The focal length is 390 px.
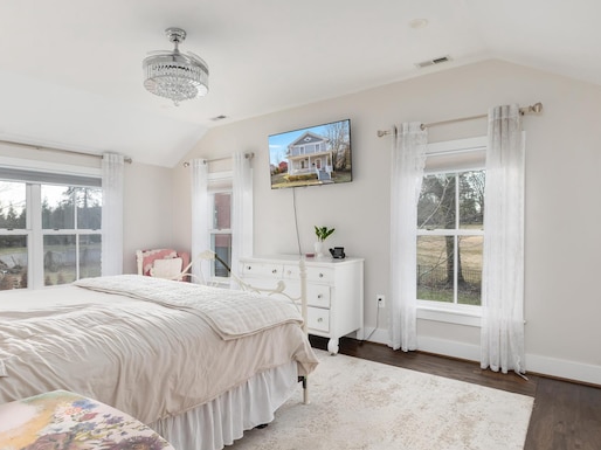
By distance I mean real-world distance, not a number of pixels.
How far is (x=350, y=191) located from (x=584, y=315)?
2228 mm

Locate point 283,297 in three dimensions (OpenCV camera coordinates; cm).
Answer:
(-16, 68, 367)

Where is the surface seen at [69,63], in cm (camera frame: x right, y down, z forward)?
(-198, -138, 332)

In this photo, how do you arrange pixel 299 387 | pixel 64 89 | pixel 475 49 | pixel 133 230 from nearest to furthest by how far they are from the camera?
pixel 299 387
pixel 475 49
pixel 64 89
pixel 133 230

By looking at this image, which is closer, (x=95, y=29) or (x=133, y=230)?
(x=95, y=29)

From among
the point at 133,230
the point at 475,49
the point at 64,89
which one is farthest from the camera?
the point at 133,230

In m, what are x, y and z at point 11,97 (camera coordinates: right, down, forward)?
(-2.83, -1.25, 3.78)

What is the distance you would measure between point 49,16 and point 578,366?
449cm

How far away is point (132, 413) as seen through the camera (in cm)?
150

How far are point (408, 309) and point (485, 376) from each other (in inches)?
33.0

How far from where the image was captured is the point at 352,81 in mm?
3845

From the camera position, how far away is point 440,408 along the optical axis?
2.53 metres

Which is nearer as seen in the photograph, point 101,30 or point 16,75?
point 101,30

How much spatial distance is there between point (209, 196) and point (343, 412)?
3748 millimetres

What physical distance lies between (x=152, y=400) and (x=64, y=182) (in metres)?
4.09

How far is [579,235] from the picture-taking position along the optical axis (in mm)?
3003

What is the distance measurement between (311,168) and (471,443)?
9.59 ft

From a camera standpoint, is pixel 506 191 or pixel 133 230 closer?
pixel 506 191

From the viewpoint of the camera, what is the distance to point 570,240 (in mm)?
3037

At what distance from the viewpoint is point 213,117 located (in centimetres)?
496

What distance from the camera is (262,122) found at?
4820mm

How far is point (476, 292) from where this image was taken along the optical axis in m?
3.61

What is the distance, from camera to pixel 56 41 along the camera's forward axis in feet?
9.60
